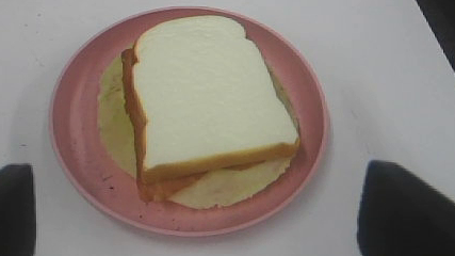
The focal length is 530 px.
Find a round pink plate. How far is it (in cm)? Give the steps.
Location: (75, 138)
Edges: (52, 122), (329, 122)
Span in the image = 329 - 52 = 277 px
Real span ≈ 20.4 cm
Depth = focal length × real span / span in the image = 530 × 20.4 / 277 = 39.0 cm
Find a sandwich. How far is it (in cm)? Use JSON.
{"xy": [205, 95], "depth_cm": 37.6}
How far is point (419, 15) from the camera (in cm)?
50.9
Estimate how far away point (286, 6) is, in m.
0.51
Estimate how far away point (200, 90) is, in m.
0.38
